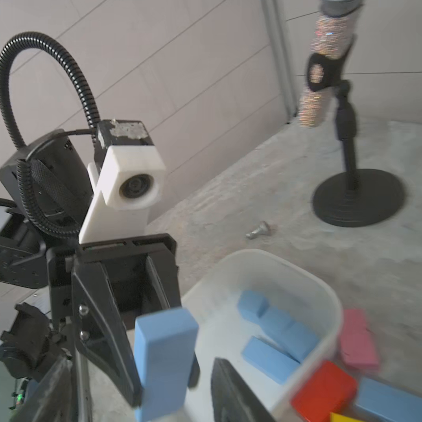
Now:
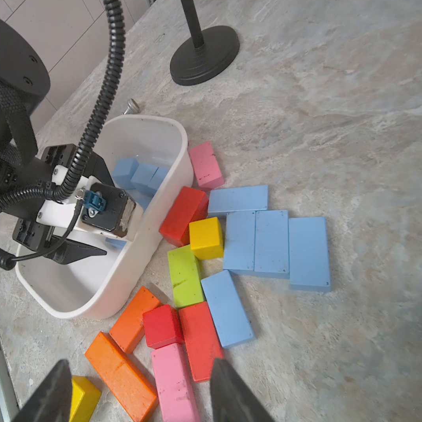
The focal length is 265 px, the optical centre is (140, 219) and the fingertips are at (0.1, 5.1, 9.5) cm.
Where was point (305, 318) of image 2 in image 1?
out of view
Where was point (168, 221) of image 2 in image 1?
[302, 395]
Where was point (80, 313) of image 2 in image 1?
out of view
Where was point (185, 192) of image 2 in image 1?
[328, 368]
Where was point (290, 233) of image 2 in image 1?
out of view
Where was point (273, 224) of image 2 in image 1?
out of view
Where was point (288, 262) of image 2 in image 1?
out of view
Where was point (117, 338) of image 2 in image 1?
out of view
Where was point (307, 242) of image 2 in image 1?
out of view
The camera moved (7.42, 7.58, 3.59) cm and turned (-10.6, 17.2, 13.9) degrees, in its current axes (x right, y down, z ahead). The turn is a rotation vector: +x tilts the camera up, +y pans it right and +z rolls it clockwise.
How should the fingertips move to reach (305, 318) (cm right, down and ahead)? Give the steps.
Match in image 1: out of view, so can't triangulate
Estimated depth ≈ 22.5 cm
Right of the camera ≈ 14.1 cm
Down from the camera ≈ 7.8 cm
Offset = (right, down, depth) - fingertips = (14.1, 7.8, 22.5) - (0.1, 5.1, 9.5) = (14.0, 2.7, 13.0) cm
Is that point where the fingertips would close? no
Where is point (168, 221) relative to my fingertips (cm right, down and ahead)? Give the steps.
Match in image 1: (302, 395)
Lens distortion: small, but non-square pixels can throw off triangulation
Estimated depth ≈ 30.2 cm
Right of the camera = (x - centre x) · depth / focal length = (168 - 140) · 30.2 / 265 = 3.2 cm
Down from the camera = (y - centre y) · depth / focal length = (221 - 219) · 30.2 / 265 = 0.2 cm
Offset = (right, down, depth) - fingertips = (3.2, 0.2, 30.2) - (0.1, 5.1, 9.5) = (3.1, -4.9, 20.7) cm
Is that point where the fingertips would close? no
